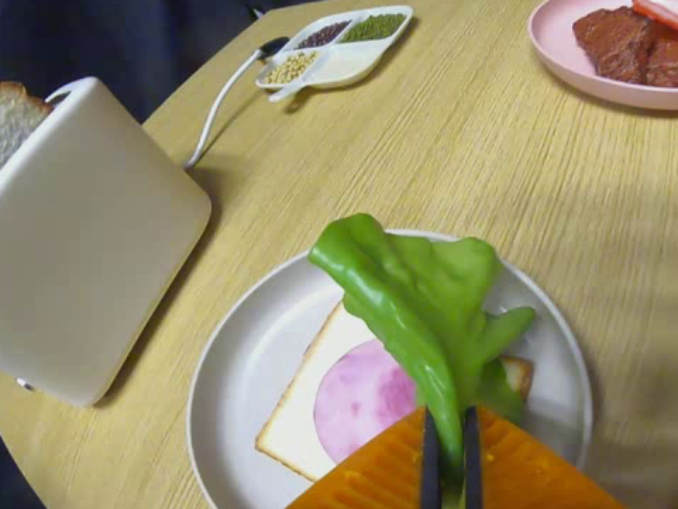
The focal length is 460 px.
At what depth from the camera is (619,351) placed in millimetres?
184

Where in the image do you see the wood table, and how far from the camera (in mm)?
(667, 264), 191 mm

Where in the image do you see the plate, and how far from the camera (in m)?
(230,375), 0.251 m

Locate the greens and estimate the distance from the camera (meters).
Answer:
(426, 312), 0.154 meters

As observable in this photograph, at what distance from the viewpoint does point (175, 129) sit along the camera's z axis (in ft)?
1.78

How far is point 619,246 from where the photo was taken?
0.21 m

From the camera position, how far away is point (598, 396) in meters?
0.18

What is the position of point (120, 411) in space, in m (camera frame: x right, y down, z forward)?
(-0.174, 0.135, 0.308)

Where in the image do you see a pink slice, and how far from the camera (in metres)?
(364, 398), 0.188 metres

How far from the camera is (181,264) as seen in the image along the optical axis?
1.131ft

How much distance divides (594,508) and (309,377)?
154 mm

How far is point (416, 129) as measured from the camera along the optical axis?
338 mm

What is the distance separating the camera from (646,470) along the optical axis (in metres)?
0.15

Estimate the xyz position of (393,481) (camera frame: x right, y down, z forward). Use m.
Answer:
(0.010, 0.065, 0.102)

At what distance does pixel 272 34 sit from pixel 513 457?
0.68 metres

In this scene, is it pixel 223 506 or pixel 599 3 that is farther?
pixel 599 3

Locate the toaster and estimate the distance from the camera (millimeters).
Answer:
(66, 243), 263 millimeters

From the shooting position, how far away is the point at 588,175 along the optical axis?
24.4 centimetres

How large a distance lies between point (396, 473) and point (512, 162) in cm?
23.8

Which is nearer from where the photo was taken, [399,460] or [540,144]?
[399,460]

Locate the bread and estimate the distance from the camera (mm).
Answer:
(306, 419), 202 mm

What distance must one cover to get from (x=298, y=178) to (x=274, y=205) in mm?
32

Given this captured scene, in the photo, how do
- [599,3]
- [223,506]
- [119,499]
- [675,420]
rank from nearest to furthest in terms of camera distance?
[675,420] → [223,506] → [119,499] → [599,3]
